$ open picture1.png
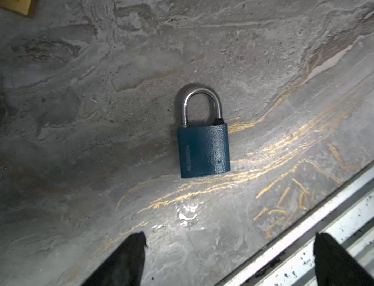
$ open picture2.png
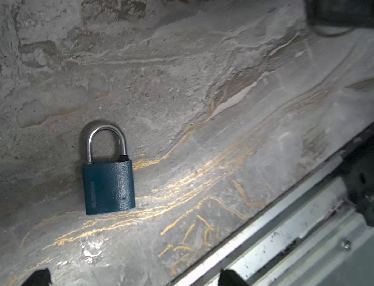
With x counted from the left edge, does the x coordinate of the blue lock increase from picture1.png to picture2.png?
No

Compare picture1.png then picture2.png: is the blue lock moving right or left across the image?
Left

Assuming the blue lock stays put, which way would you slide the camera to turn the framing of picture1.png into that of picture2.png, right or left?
Right

